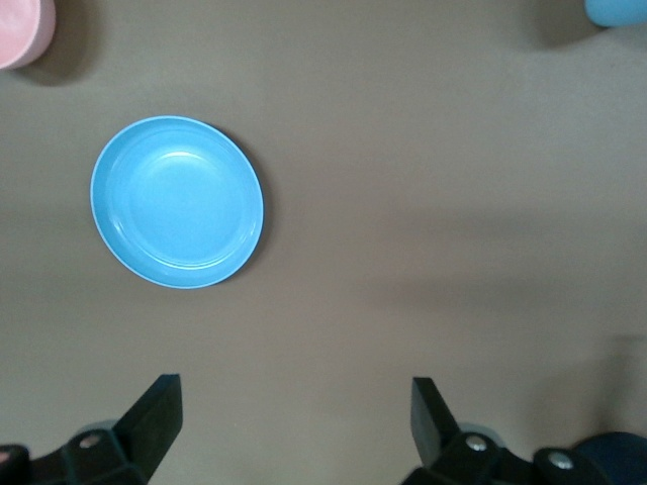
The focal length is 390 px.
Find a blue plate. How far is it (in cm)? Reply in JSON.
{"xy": [176, 197], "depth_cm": 45.7}
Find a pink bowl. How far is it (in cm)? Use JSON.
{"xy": [27, 20], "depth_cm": 40.9}
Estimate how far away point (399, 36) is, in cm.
41.0
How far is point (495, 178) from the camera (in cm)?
44.5
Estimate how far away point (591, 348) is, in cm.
49.8
